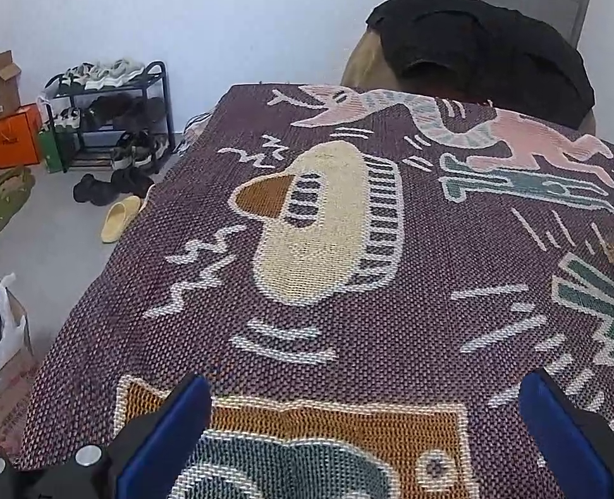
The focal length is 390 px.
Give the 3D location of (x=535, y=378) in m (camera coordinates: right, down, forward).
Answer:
(0.066, 0.038, 0.096)

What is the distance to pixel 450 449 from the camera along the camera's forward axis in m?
0.164

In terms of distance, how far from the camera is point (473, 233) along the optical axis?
0.974ft

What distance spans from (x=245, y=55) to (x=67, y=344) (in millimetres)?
1707

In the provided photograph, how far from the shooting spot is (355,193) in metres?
0.332

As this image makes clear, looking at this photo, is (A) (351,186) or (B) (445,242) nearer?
(B) (445,242)

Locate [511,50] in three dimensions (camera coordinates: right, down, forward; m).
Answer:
(0.376, -0.389, 0.598)

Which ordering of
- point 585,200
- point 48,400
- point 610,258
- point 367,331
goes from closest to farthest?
point 48,400 → point 367,331 → point 610,258 → point 585,200

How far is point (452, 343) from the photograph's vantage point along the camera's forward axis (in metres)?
0.215

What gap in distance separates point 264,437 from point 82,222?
64.75 inches

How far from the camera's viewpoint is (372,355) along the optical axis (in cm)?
21.1

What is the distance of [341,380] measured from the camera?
19.7 centimetres

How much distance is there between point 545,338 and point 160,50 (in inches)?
75.51

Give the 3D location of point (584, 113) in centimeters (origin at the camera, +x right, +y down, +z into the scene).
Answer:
(53.0, -27.6, 58.3)

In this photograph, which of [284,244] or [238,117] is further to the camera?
[238,117]

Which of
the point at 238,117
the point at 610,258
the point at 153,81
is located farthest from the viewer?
the point at 153,81

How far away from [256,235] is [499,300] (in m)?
0.180

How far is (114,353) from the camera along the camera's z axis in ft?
0.624

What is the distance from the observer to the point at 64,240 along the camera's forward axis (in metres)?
1.409

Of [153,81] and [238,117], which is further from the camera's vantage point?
[153,81]

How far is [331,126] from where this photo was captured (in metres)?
0.439

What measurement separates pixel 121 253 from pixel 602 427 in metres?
0.278

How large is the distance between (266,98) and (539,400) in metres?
0.468
